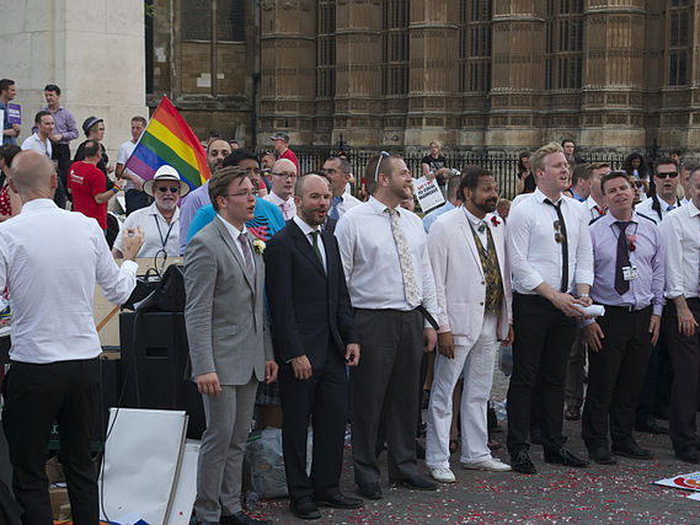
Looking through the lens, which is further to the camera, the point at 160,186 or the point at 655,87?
the point at 655,87

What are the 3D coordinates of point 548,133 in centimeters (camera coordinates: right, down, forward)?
(521, -340, 2887)

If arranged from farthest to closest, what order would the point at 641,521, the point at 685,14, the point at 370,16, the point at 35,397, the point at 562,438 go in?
the point at 370,16, the point at 685,14, the point at 562,438, the point at 641,521, the point at 35,397

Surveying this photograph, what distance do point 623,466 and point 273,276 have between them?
3127mm

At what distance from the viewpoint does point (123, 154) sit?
42.3 feet

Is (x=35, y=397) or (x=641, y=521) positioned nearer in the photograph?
(x=35, y=397)

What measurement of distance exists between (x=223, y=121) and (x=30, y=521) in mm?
30451

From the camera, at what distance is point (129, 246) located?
6.15 meters

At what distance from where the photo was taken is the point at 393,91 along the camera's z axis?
105 ft

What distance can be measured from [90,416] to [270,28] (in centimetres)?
2888

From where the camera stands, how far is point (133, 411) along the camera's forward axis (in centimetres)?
640

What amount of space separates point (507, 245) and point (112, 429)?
3.19 meters

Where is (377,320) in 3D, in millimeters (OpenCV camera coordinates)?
(179, 383, 7255)

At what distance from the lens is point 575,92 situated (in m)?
28.5

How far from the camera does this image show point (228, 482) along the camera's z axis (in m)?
6.45

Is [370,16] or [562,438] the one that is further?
[370,16]

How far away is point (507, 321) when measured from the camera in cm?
791

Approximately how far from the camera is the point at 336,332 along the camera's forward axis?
6882 millimetres

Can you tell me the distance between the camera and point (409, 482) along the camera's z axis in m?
7.42

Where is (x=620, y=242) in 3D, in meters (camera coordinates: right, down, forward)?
(2.02, -0.15, 8.21)

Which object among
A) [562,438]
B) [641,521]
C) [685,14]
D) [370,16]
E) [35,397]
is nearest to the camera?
[35,397]

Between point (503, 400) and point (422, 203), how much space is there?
4075 millimetres

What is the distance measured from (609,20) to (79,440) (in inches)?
945
